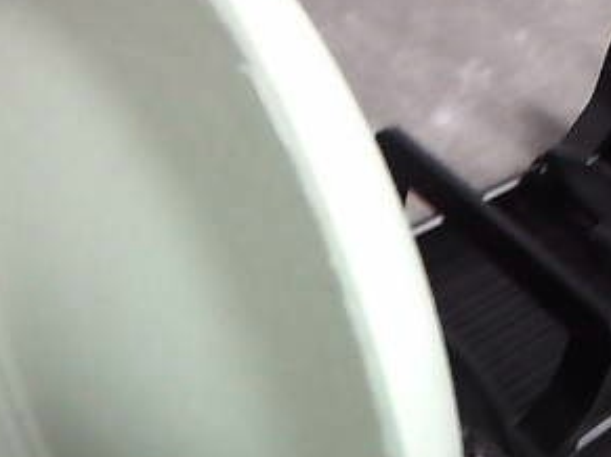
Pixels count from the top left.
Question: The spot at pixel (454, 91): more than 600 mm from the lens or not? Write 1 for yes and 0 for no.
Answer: 0

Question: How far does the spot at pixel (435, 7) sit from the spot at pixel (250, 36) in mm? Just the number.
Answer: 419

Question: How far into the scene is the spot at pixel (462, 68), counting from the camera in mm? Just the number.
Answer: 457

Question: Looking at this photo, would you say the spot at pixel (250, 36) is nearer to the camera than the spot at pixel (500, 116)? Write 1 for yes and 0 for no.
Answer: 1

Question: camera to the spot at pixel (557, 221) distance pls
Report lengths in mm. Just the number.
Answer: 369

